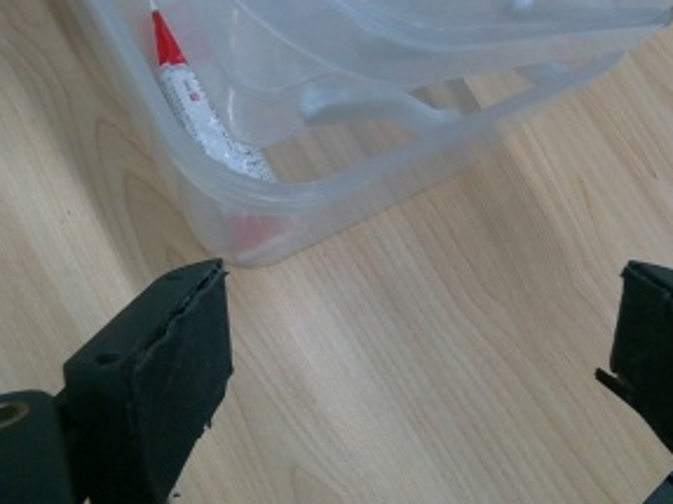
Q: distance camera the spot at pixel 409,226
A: 26.2 cm
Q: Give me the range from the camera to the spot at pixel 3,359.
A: 20.5 cm
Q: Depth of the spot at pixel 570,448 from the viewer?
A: 25.0 cm
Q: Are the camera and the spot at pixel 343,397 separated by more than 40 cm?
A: no
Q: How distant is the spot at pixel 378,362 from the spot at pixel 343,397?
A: 2.3 cm
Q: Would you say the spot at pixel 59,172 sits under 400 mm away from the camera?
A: yes
